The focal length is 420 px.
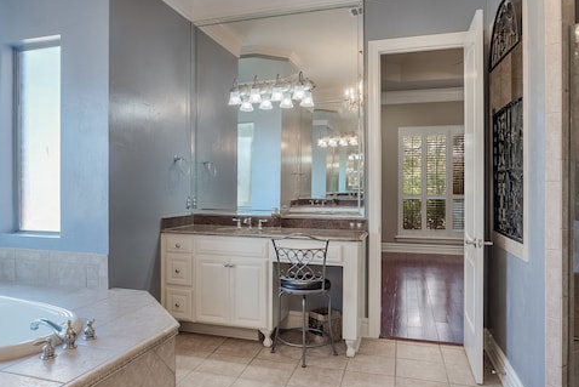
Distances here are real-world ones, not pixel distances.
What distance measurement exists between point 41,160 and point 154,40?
1267mm

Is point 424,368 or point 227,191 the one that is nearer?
point 424,368

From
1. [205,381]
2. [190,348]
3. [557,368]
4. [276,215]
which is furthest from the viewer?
[276,215]

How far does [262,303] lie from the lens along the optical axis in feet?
10.5

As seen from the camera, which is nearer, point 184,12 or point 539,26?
point 539,26

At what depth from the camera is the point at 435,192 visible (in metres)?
7.55

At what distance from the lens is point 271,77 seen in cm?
381

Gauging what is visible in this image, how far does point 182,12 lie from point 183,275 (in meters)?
2.31

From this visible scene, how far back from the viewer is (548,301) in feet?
6.49

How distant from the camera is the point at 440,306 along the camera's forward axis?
4.41m

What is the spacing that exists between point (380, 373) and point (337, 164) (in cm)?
164

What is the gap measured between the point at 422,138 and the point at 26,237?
639 centimetres

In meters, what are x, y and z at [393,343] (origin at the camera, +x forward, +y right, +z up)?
(3.41, 0.79, -1.16)

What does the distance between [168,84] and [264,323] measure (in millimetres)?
2098

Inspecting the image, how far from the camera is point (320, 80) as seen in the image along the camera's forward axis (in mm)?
3692

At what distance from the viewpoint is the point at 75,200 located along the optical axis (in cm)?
278

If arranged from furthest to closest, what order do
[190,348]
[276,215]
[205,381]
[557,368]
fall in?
[276,215], [190,348], [205,381], [557,368]

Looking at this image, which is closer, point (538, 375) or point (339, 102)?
point (538, 375)

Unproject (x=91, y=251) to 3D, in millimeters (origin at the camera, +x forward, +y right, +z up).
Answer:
(2764, -1342, -393)

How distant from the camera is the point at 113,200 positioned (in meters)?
2.79

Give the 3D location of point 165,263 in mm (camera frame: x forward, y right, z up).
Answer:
(3412, -1024, -576)

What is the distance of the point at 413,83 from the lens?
6755 mm

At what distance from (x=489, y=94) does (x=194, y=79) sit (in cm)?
245
